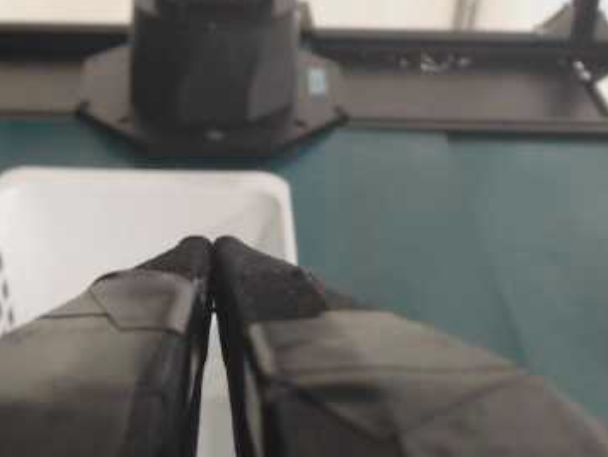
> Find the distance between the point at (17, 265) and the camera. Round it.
~51 cm.
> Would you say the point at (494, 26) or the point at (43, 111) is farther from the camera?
The point at (494, 26).
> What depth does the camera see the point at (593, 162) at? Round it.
~78 cm.
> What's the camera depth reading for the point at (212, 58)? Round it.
~74 cm.
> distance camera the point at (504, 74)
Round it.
~90 cm.
